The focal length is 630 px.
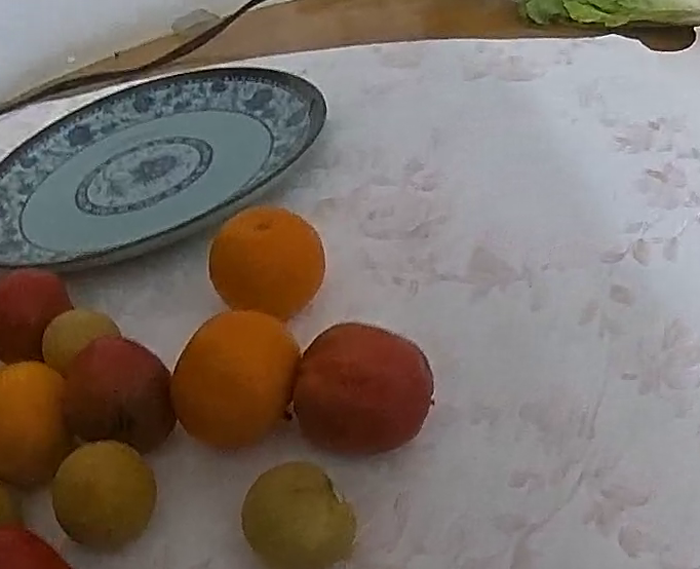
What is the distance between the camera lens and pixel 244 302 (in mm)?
186

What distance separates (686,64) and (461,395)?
0.960ft

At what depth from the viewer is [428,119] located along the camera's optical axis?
0.295 metres

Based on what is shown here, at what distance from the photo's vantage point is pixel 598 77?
31.9 cm

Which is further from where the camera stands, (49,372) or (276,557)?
(49,372)

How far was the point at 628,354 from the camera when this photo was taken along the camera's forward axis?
6.73 inches

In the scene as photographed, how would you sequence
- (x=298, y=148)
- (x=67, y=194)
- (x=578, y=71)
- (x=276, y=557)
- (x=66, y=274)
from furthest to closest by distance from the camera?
(x=578, y=71)
(x=67, y=194)
(x=298, y=148)
(x=66, y=274)
(x=276, y=557)

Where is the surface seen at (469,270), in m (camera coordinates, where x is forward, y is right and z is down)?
(0.206, 0.039, -0.005)

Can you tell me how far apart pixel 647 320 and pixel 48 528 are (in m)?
0.183

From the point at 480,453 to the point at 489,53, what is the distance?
280 millimetres

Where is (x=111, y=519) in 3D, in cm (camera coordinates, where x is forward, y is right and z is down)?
(13.1, -5.5, 5.2)

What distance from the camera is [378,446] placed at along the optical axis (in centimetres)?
14.4

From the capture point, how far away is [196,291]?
215 millimetres

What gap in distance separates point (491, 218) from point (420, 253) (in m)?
0.033

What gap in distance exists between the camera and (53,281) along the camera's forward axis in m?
0.193

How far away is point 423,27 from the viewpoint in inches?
16.59

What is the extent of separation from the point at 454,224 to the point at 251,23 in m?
0.341

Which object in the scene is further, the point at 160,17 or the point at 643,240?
the point at 160,17

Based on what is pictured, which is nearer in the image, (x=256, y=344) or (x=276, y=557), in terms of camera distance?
(x=276, y=557)

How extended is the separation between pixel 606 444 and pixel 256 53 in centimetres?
35.9

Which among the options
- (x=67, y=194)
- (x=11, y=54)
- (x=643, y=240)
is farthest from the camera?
(x=11, y=54)

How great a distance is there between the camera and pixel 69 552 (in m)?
0.141

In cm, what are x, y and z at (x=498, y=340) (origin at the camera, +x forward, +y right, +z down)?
(18.1, 4.3, 1.5)
